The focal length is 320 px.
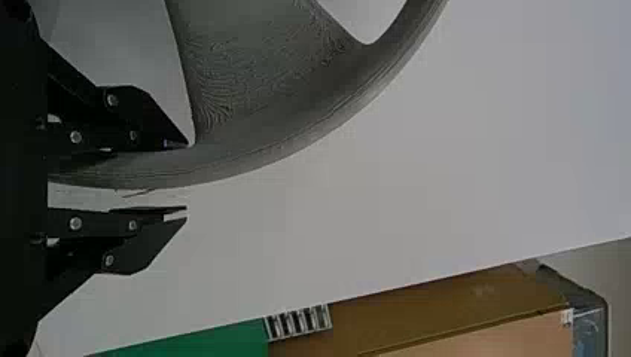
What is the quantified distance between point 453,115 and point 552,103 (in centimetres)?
8.1

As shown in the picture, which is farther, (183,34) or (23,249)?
(183,34)

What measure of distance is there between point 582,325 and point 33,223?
1.479m

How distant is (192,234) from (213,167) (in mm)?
152

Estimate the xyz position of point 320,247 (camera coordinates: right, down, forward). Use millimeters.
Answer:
(3, 53, 258)

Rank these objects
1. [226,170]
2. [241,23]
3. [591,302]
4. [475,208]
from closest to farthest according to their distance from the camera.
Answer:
1. [226,170]
2. [241,23]
3. [475,208]
4. [591,302]

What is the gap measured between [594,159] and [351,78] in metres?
0.255

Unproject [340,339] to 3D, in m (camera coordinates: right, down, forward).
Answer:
(0.076, 0.526, 1.061)

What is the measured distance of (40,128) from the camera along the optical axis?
0.075 meters

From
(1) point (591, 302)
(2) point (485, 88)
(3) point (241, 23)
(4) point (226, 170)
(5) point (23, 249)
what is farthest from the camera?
(1) point (591, 302)

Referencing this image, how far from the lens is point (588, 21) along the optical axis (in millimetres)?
235

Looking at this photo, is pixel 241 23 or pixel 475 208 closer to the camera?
pixel 241 23

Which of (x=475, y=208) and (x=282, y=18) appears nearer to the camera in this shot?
(x=282, y=18)

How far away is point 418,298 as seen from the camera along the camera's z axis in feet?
3.879

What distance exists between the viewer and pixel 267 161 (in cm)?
11.7

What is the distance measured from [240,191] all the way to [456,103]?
0.175 metres

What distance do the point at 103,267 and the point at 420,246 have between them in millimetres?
227

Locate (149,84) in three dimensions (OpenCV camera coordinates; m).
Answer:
(-0.115, -0.067, 0.218)

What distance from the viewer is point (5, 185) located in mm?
67

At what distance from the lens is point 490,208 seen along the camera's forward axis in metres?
0.264

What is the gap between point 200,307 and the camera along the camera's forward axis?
26.1 centimetres

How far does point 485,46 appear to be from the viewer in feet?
0.764

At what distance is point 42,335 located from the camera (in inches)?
10.00
